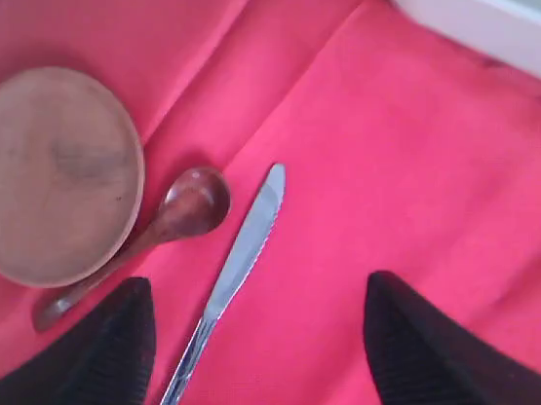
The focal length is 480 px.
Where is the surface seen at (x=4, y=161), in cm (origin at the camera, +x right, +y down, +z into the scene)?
(-18.9, -2.9, 33.6)

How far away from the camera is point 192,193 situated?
296mm

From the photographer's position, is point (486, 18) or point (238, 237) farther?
point (238, 237)

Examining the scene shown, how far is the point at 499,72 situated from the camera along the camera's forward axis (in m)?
0.26

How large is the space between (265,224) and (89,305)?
0.13 m

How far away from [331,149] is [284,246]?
6.4cm

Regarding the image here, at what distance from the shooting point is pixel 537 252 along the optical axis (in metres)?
0.25

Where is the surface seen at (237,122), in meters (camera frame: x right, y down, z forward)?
(-0.021, -0.050, 0.295)

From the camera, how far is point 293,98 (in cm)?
28.8

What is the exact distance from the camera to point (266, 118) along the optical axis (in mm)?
292

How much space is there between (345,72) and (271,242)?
4.33 inches

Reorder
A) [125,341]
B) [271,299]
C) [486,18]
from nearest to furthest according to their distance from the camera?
[125,341] < [486,18] < [271,299]

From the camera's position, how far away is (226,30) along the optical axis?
298 millimetres

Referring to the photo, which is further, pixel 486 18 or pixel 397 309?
pixel 486 18

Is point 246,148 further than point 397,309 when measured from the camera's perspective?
Yes

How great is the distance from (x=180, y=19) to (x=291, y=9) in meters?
0.07

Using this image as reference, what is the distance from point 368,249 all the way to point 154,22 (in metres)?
0.20

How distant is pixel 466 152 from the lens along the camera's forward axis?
261mm

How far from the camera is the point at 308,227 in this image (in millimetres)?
284

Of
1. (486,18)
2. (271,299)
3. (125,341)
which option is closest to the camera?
(125,341)

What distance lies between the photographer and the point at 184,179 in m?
0.30

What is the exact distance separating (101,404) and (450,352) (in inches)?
2.36

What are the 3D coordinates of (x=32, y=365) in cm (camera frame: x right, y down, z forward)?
(-3.9, 2.7, 7.9)
